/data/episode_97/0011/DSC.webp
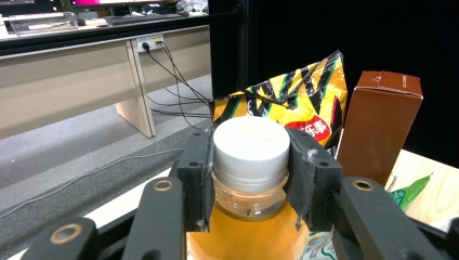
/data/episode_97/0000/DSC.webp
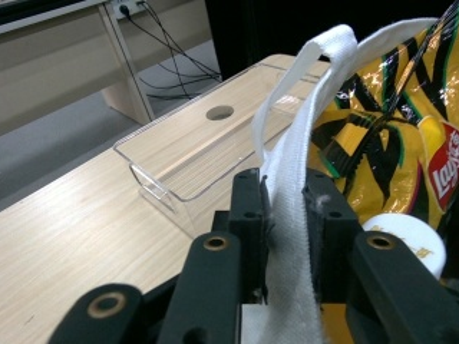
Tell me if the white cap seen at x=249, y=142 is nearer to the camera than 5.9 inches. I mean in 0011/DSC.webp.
Yes
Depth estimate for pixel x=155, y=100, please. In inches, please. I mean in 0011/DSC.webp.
Close to 83.4 inches.
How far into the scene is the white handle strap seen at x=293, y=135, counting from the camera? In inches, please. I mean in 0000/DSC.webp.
It's roughly 4.1 inches from the lens.
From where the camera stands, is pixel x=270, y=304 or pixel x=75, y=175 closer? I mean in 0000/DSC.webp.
pixel x=270, y=304
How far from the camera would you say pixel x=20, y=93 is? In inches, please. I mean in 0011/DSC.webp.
The depth is 42.6 inches.
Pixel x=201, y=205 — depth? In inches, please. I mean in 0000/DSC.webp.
Looks like 11.6 inches.
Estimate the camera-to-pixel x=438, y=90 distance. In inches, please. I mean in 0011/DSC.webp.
Somewhere near 33.0 inches.
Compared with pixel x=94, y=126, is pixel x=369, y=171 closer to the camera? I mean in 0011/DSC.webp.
Yes
